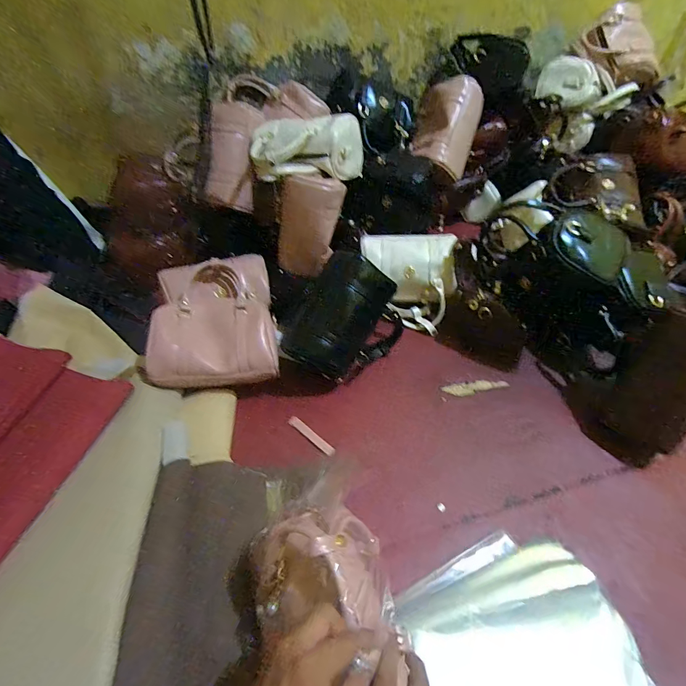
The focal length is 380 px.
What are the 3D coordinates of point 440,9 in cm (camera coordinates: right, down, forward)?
(27.2, -93.3, 105.7)

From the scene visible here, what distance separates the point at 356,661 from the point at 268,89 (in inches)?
45.72

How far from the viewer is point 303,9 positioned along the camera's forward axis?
0.956 metres

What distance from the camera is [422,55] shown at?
3.634ft

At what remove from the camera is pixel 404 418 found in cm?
71.7

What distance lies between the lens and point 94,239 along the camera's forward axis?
96.9 centimetres

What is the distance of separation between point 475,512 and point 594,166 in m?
0.898

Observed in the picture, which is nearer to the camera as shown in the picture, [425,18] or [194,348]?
[194,348]

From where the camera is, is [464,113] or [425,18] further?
[425,18]

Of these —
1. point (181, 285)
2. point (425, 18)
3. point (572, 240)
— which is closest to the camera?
point (572, 240)

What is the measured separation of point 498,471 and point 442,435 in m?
0.109

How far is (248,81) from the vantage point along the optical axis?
38.92 inches

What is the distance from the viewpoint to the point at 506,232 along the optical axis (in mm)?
1055

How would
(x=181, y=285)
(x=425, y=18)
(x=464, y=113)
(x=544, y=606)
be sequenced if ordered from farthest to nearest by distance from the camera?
1. (x=425, y=18)
2. (x=464, y=113)
3. (x=181, y=285)
4. (x=544, y=606)

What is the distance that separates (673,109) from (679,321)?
0.760 metres

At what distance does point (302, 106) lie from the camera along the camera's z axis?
97.9 centimetres

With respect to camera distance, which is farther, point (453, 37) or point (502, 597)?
point (453, 37)

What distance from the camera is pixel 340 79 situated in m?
1.081

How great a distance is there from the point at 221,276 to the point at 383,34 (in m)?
0.835

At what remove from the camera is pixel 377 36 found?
3.388ft

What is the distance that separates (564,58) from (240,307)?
1154 millimetres

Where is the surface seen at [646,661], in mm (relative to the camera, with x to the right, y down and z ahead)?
(380, 399, 473)

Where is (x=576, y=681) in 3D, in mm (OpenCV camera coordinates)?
(278, 402, 449)
